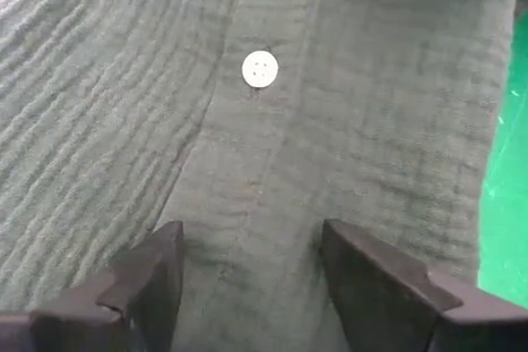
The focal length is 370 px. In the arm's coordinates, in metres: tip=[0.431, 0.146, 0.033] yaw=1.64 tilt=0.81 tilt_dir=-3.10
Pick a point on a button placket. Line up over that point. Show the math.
Button placket: at (251, 239)
Going straight down, the gripper lands at: (252, 245)
Gap right in the picture ≈ -0.001 m
Gap up in the picture ≈ 0.000 m
Picture right, in the arm's axes = (cos(yaw), sin(yaw)) = (cos(1.64), sin(1.64)) = (-0.069, 0.998)
Picture up, in the arm's axes = (-sin(yaw), cos(yaw)) = (-0.998, -0.069)
Move = gap right × picture right + gap up × picture up = -0.001 × (-0.069, 0.998) + 0.000 × (-0.998, -0.069) = (0.000, -0.001) m
Target = tip + move = (0.431, 0.146) + (0.000, -0.001) = (0.431, 0.145) m
Distance to move = √(0.000² + (-0.001)²) = 0.001 m
Already lined up (within 0.02 m)? 0.001 < 0.02, so yes
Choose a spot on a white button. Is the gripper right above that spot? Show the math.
White button: at (259, 67)
Going straight down, the gripper lands at: (252, 245)
Gap right in the picture ≈ 0.002 m
Gap up in the picture ≈ 0.053 m
Picture right, in the arm's axes = (cos(yaw), sin(yaw)) = (cos(1.64), sin(1.64)) = (-0.069, 0.998)
Picture up, in the arm's axes = (-sin(yaw), cos(yaw)) = (-0.998, -0.069)
Move = gap right × picture right + gap up × picture up = 0.002 × (-0.069, 0.998) + 0.053 × (-0.998, -0.069) = (-0.053, -0.002) m
Target = tip + move = (0.431, 0.146) + (-0.053, -0.002) = (0.378, 0.144) m
Distance to move = √((-0.053)² + (-0.002)²) = 0.053 m
Lined up (within 0.02 m)? 0.053 ≥ 0.02, so no
